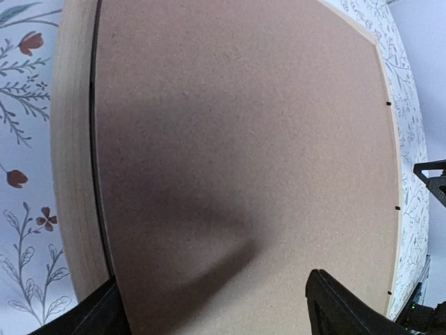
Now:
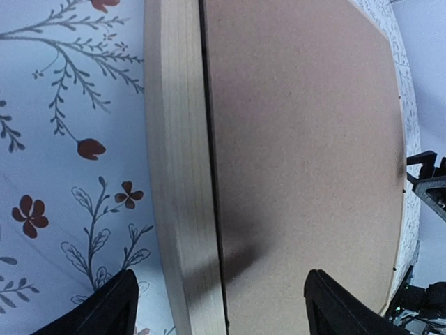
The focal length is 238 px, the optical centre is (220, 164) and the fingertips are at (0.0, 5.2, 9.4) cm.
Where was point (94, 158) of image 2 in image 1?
[19, 187]
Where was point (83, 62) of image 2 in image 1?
[10, 104]
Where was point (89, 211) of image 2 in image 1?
[17, 230]
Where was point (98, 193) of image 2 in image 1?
[23, 216]
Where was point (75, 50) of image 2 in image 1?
[5, 94]
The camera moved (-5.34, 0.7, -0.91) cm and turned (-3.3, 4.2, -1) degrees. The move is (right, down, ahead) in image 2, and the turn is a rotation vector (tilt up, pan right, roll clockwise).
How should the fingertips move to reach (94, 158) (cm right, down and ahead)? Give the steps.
Same point in image 1: (19, 187)
Lens distortion: too large to triangulate
Depth: about 9.1 cm
Right of the camera: about -5.3 cm
Down from the camera: about -0.2 cm
Offset = (right, down, depth) - fingertips = (-5.3, -0.2, 9.1) - (0.0, 5.2, 9.4) = (-5.3, -5.4, -0.3) cm
Would the fingertips close on that exact spot? no
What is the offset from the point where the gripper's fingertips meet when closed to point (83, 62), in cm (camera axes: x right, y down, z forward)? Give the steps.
Same point in image 1: (10, 104)
Lens distortion: too large to triangulate
Depth: about 8.6 cm
Right of the camera: about -6.0 cm
Down from the camera: about -4.5 cm
Offset = (right, down, depth) - fingertips = (-6.0, -4.5, 8.6) - (0.0, 5.2, 9.4) = (-6.0, -9.7, -0.8) cm
Would the fingertips close on that exact spot? no
